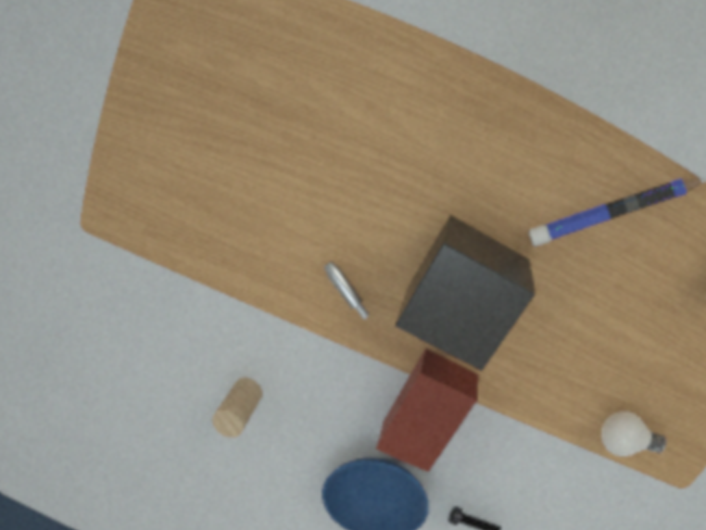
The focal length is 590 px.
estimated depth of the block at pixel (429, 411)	37 cm
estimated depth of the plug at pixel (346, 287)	38 cm
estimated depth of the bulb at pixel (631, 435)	35 cm
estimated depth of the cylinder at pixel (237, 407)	40 cm
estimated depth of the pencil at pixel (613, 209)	32 cm
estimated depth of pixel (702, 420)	36 cm
